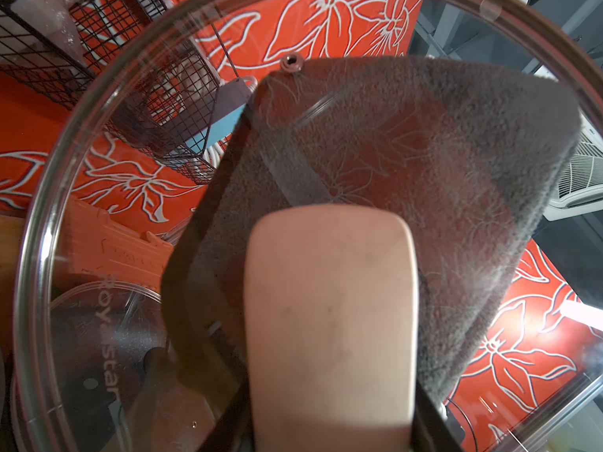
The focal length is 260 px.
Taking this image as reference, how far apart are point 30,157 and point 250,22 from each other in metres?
0.397

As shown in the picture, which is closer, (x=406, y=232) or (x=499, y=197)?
(x=406, y=232)

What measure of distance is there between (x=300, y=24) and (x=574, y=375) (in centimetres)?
107.6

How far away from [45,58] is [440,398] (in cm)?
32.8

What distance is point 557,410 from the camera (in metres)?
0.632

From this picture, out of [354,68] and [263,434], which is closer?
[263,434]

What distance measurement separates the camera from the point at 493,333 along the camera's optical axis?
711mm

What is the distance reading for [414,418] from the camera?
2.83 inches

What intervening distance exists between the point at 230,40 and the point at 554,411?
1103 mm

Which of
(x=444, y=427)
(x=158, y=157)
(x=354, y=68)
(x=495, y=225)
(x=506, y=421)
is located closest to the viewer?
(x=444, y=427)

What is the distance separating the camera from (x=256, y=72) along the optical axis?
53.5 centimetres

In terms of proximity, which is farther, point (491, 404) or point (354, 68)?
point (491, 404)

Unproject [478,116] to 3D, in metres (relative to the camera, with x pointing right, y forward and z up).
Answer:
(0.077, 0.105, 0.045)

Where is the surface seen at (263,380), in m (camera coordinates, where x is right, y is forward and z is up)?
(-0.010, 0.072, -0.038)

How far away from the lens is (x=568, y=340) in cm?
67.0

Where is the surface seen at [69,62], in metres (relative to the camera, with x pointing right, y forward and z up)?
(-0.173, 0.218, 0.116)

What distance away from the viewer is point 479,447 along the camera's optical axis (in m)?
0.685

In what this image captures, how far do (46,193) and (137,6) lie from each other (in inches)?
12.42

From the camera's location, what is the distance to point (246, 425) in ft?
0.252

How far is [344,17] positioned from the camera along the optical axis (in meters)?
0.540

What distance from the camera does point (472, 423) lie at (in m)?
0.697

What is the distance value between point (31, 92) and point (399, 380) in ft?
1.759

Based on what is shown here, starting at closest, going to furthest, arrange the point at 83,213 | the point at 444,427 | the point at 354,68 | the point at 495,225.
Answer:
1. the point at 444,427
2. the point at 495,225
3. the point at 354,68
4. the point at 83,213
